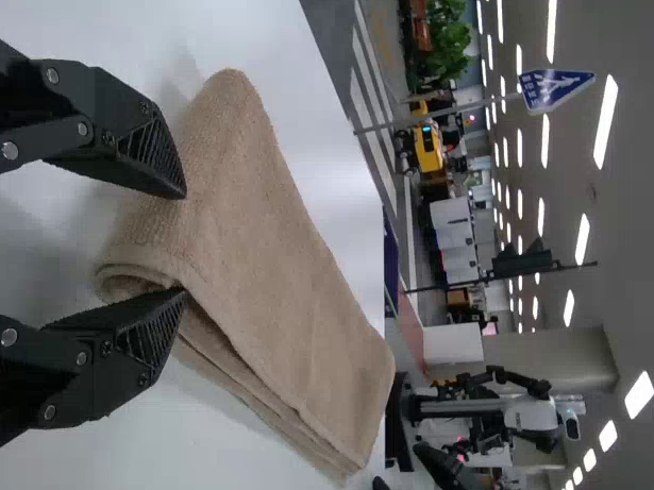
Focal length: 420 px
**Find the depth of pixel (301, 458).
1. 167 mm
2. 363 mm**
2

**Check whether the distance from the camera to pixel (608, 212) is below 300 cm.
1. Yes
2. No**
2

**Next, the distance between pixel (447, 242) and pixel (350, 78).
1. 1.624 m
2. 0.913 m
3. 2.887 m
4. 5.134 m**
4

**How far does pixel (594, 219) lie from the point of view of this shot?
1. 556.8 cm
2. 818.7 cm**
1

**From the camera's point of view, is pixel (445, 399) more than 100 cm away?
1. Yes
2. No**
1

